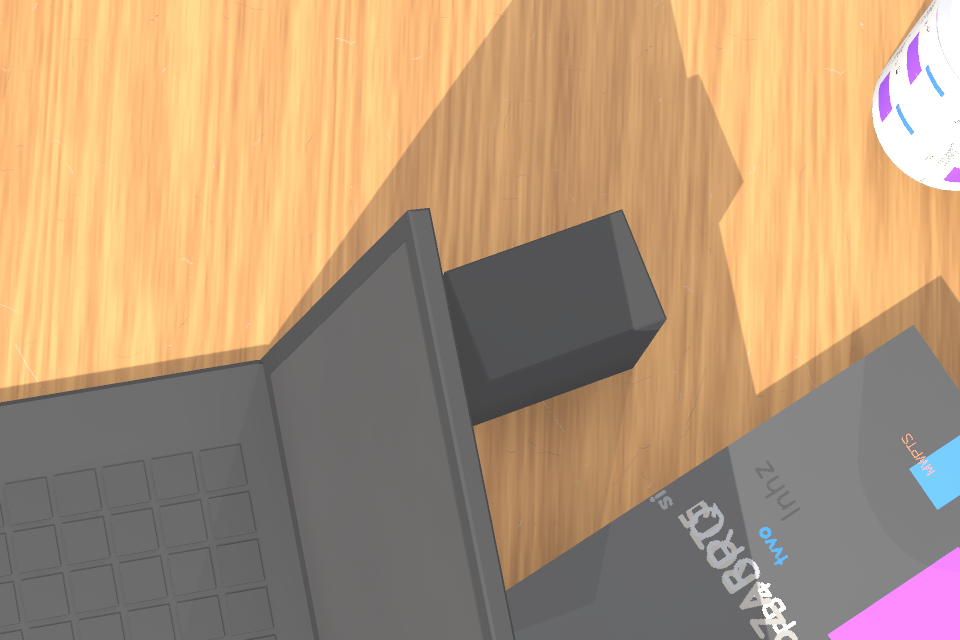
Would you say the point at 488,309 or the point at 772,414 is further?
the point at 772,414

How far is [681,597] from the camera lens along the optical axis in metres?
1.381

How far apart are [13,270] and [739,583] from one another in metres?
0.310

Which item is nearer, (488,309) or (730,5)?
(488,309)

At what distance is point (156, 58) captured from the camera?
4.731 feet

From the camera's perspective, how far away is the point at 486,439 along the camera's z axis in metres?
1.420

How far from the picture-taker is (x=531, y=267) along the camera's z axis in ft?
4.428

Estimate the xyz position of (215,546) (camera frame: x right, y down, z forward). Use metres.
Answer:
(-0.102, 0.088, 1.386)

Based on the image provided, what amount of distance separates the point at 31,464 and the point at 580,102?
0.268 meters

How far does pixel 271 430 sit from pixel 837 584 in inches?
8.97

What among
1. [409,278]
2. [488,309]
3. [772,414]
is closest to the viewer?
[409,278]

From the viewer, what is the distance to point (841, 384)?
1409 mm

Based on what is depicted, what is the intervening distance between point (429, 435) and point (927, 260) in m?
0.312

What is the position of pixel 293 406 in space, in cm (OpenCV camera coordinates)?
(-7.1, 3.3, 137.1)

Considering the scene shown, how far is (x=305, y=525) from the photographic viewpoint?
137.4 cm

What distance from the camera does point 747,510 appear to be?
139.2 centimetres

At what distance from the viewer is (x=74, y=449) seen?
4.557 feet
